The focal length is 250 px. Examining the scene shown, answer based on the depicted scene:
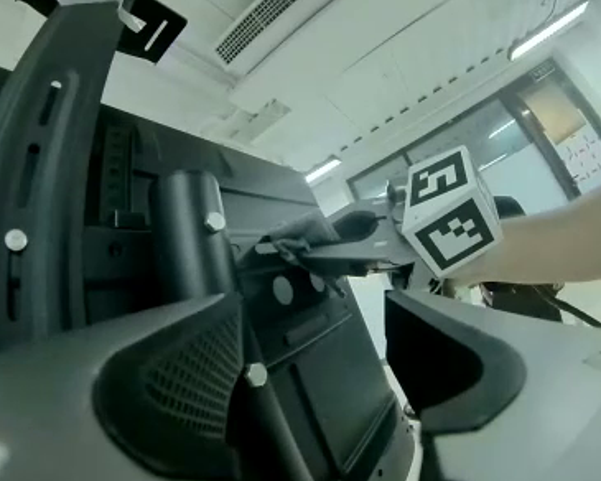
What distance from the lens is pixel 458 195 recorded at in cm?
15.7

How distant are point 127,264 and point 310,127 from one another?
2718 mm

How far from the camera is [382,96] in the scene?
2.366m

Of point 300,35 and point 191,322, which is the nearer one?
point 191,322

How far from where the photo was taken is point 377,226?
0.247 m

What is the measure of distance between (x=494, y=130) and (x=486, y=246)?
3823mm

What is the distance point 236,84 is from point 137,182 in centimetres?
143.6

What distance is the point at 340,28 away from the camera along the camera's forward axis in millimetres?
1073

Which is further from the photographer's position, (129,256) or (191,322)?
(129,256)

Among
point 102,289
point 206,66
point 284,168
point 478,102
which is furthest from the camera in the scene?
point 478,102

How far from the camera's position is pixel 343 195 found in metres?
3.680

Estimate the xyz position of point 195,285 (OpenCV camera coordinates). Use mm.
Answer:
(-62, 28, 146)

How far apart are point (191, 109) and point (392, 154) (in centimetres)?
288.9

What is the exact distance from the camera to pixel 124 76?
119.7cm

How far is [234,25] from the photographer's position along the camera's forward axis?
96.6cm

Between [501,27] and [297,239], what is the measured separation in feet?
11.051

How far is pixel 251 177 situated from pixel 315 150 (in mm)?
2937

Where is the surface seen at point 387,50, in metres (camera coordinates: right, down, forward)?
(0.670, -1.419, 1.452)

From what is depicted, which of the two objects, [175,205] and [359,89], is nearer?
[175,205]

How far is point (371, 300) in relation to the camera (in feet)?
11.242

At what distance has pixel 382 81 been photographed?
2.109 meters

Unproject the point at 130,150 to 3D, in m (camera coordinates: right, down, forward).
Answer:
(-0.184, -0.086, 0.228)

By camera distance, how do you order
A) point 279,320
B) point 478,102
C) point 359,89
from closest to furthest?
point 279,320 < point 359,89 < point 478,102
